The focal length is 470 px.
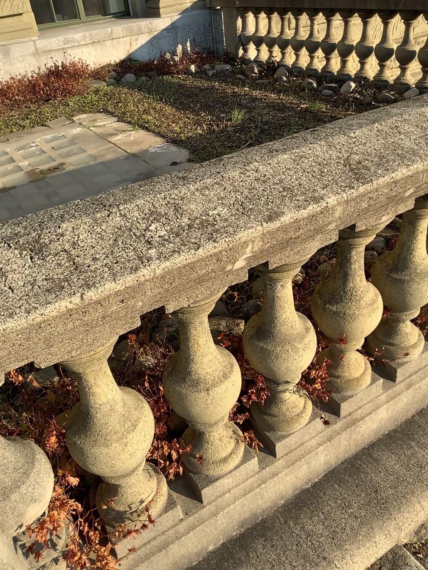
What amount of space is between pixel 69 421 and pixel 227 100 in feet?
13.4

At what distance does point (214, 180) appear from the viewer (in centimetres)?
96

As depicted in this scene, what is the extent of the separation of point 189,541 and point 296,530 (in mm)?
347

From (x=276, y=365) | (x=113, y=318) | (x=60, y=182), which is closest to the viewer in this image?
(x=113, y=318)

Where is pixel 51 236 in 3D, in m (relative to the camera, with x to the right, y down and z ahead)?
(-0.28, -0.07, 0.83)

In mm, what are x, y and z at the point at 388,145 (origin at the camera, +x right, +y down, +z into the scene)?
(391, -300, 1057)

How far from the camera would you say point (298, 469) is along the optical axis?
1.47 metres

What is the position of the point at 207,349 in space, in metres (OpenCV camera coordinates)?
(-0.01, 0.17, 1.15)

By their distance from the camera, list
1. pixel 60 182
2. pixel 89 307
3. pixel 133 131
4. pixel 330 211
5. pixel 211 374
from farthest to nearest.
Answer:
pixel 133 131 → pixel 60 182 → pixel 211 374 → pixel 330 211 → pixel 89 307

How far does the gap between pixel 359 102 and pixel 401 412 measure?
3622mm

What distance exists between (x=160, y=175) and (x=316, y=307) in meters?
0.66

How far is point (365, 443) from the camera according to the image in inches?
63.9

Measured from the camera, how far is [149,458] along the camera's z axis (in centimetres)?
128

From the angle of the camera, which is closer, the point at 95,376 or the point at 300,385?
the point at 95,376

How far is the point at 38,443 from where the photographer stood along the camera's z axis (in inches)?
45.0

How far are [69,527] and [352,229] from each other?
99 cm

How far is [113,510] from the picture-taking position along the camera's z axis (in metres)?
1.22

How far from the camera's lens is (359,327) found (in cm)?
137

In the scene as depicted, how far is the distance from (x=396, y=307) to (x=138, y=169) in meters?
2.40

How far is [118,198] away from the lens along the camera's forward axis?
93 centimetres

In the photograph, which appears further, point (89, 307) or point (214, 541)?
point (214, 541)

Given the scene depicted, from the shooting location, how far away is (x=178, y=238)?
0.81 meters

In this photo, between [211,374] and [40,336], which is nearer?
[40,336]
